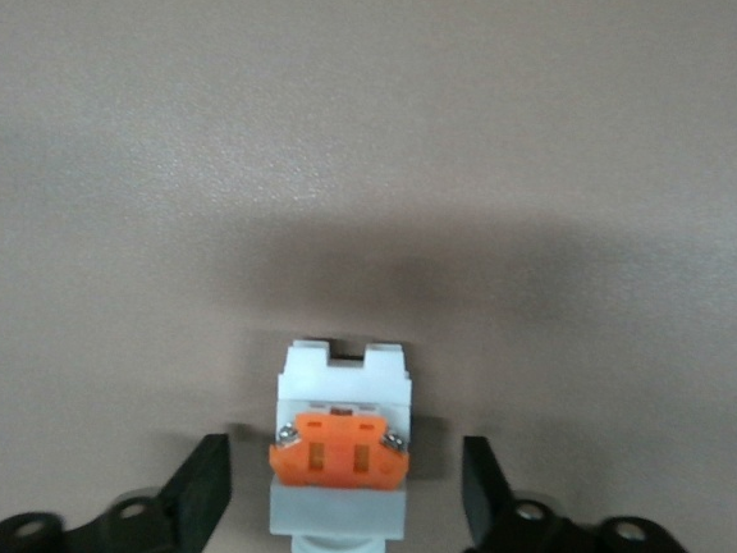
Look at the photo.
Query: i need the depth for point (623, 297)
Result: Maybe 15.3 cm.
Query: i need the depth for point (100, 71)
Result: Maybe 14.8 cm.
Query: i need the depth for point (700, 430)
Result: Maybe 15.7 cm.
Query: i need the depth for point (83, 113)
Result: Maybe 14.9 cm.
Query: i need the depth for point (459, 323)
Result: Maybe 15.4 cm.
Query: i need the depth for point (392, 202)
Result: Maybe 15.1 cm.
